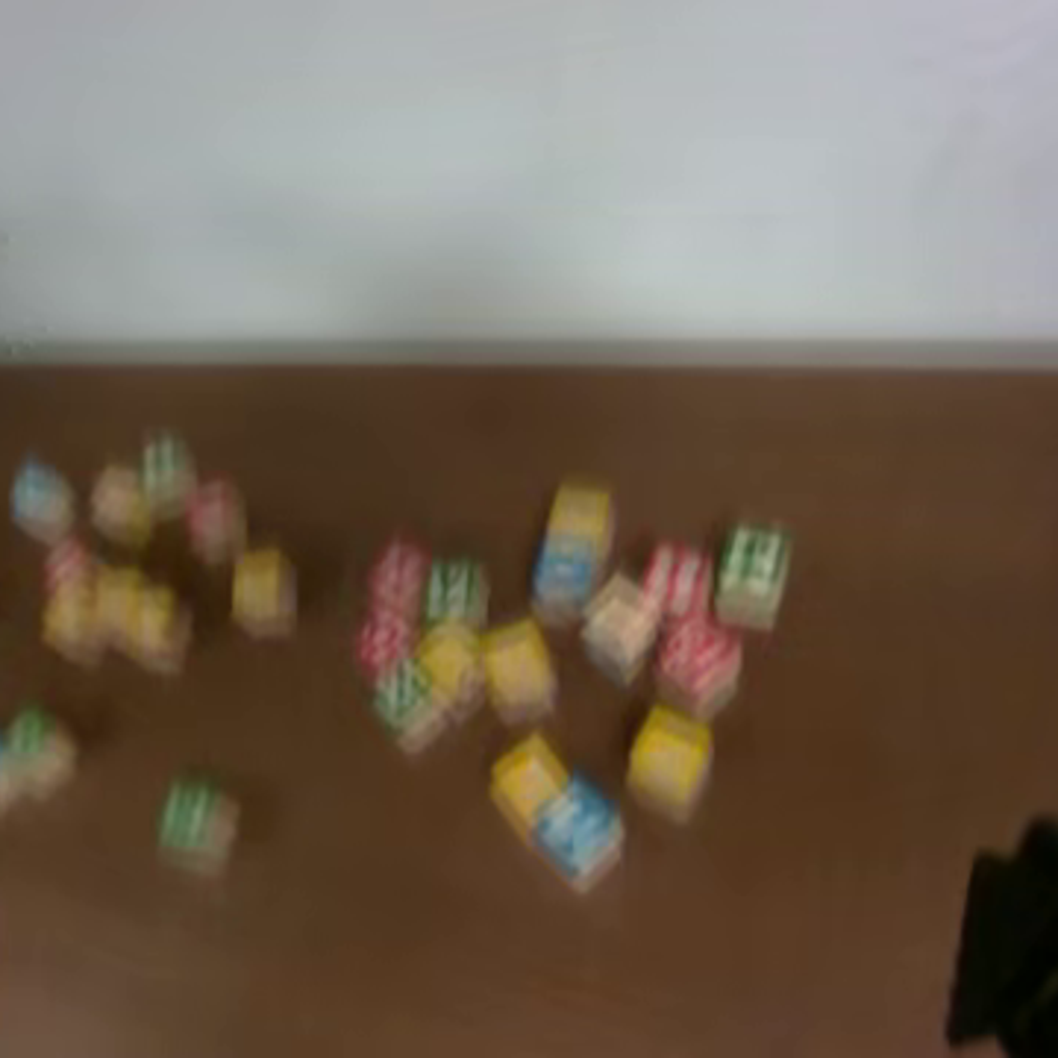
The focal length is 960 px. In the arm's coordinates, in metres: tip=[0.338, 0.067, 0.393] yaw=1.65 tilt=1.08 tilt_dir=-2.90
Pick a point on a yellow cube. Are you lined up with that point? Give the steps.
Yellow cube: pixel (527, 774)
Spot straight below the gripper: below the picture
Offset right in the picture ≈ -0.058 m
Offset up in the picture ≈ 0.153 m
Picture right, in the arm's axes = (cos(yaw), sin(yaw)) = (cos(1.65), sin(1.65)) = (-0.079, 0.997)
Picture up, in the arm's axes = (-sin(yaw), cos(yaw)) = (-0.997, -0.079)
Move = offset right × picture right + offset up × picture up = -0.058 × (-0.079, 0.997) + 0.153 × (-0.997, -0.079) = (-0.148, -0.070) m
Target = tip + move = (0.338, 0.067) + (-0.148, -0.070) = (0.190, -0.003) m
Length of the move = √((-0.148)² + (-0.070)²) = 0.164 m
Lined up (within 0.02 m)? 0.164 ≥ 0.02, so no
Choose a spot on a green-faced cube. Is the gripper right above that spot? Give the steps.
Green-faced cube: pixel (756, 556)
Spot straight below the gripper: below the picture
Offset right in the picture ≈ 0.071 m
Offset up in the picture ≈ 0.256 m
Picture right, in the arm's axes = (cos(yaw), sin(yaw)) = (cos(1.65), sin(1.65)) = (-0.079, 0.997)
Picture up, in the arm's axes = (-sin(yaw), cos(yaw)) = (-0.997, -0.079)
Move = offset right × picture right + offset up × picture up = 0.071 × (-0.079, 0.997) + 0.256 × (-0.997, -0.079) = (-0.261, 0.051) m
Target = tip + move = (0.338, 0.067) + (-0.261, 0.051) = (0.077, 0.118) m
Length of the move = √((-0.261)² + 0.051²) = 0.266 m
Lined up (within 0.02 m)? 0.266 ≥ 0.02, so no
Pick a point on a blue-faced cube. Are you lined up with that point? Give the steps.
Blue-faced cube: pixel (580, 824)
Spot straight below the gripper: below the picture
Offset right in the picture ≈ -0.034 m
Offset up in the picture ≈ 0.126 m
Picture right, in the arm's axes = (cos(yaw), sin(yaw)) = (cos(1.65), sin(1.65)) = (-0.079, 0.997)
Picture up, in the arm's axes = (-sin(yaw), cos(yaw)) = (-0.997, -0.079)
Move = offset right × picture right + offset up × picture up = -0.034 × (-0.079, 0.997) + 0.126 × (-0.997, -0.079) = (-0.123, -0.044) m
Target = tip + move = (0.338, 0.067) + (-0.123, -0.044) = (0.215, 0.023) m
Length of the move = √((-0.123)² + (-0.044)²) = 0.131 m
Lined up (within 0.02 m)? 0.131 ≥ 0.02, so no
